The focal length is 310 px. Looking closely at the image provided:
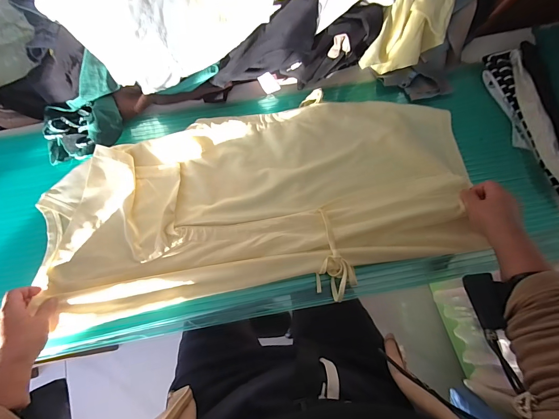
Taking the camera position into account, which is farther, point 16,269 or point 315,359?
point 16,269

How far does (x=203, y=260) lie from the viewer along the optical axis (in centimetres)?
50.9

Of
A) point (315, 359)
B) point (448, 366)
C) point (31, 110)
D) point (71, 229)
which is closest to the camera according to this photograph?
point (315, 359)

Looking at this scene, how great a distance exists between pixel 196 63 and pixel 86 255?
0.371 meters

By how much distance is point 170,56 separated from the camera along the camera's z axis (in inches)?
19.75

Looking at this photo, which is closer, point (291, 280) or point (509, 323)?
point (509, 323)

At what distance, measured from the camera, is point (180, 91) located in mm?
560

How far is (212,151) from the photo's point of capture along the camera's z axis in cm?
57.4

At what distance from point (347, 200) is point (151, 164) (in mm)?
360

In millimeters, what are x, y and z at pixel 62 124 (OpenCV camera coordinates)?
(-412, -160, 571)

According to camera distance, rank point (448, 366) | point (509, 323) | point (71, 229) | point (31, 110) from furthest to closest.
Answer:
point (448, 366) → point (31, 110) → point (71, 229) → point (509, 323)

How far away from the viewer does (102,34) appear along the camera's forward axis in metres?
0.486

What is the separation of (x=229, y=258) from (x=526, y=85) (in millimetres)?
643

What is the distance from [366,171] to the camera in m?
0.585

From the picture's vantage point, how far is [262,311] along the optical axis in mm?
515

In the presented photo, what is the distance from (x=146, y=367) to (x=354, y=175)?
925 mm

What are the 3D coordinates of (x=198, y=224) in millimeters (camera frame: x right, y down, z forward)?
(-140, 26, 530)

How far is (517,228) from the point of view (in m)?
0.443

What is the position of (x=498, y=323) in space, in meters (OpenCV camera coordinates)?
(0.274, 0.144, 0.414)

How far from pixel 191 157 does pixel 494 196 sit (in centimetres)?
49.4

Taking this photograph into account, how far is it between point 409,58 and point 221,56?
35.2cm

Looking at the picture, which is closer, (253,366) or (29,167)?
(253,366)

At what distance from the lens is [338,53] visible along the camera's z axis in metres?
0.593
